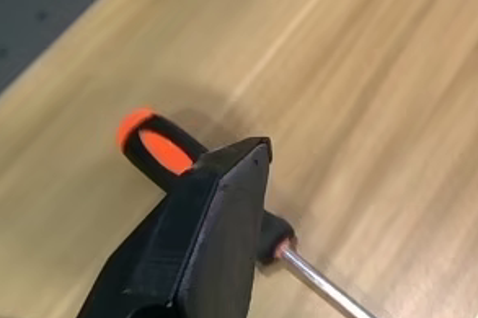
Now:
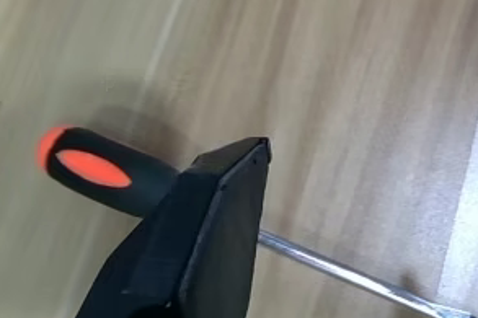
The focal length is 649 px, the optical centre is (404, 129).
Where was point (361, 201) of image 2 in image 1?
[400, 261]
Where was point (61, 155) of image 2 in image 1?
[142, 134]
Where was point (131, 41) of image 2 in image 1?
[229, 60]
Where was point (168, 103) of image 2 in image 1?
[247, 123]
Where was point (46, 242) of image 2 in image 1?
[90, 212]
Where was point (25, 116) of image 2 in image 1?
[110, 95]
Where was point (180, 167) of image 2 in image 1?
hidden
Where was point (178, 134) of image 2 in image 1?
hidden
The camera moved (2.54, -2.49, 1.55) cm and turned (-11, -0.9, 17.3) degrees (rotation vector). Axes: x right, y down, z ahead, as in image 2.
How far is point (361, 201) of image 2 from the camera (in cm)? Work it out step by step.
In image 1: (400, 261)
Lens distortion: small
Without the rotation = (400, 261) rotated by (11, 0.9, -17.3) degrees = (430, 130)
Disparity in y = 130 - 201 = -71 px
Pixels from centre = 130 - 129 = 1 px
Depth = (focal length * move down - pixels from centre * move ahead) / disparity = (649 * (-2.49) - 1 * 1.55) / (-71) = (-1616.01 - 1.55) / (-71) = -1617.56 / (-71) = 22.8 cm
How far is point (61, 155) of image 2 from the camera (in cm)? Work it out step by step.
In image 1: (142, 134)
Lens distortion: small
Without the rotation = (142, 134) rotated by (11, 0.9, -17.3) degrees = (147, 87)
Disparity in x = 147 - 61 = 86 px
Pixels from centre = 147 - 404 = -257 px
Depth = (focal length * move right - pixels from centre * move ahead) / disparity = (649 * 2.54 - (-257) * 1.55) / 86 = (1648.46 - (-398.35)) / 86 = 2046.81 / 86 = 23.8 cm
